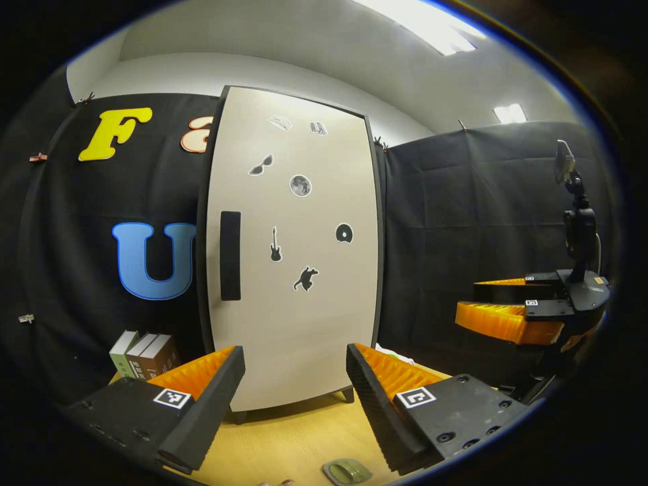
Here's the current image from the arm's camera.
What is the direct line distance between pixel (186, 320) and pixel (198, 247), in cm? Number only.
55.1

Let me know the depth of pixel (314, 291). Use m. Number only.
0.397

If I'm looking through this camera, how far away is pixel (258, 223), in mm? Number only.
354

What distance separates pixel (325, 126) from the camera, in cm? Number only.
43.7

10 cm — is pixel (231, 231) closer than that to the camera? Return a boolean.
false

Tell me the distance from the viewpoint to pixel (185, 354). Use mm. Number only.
604

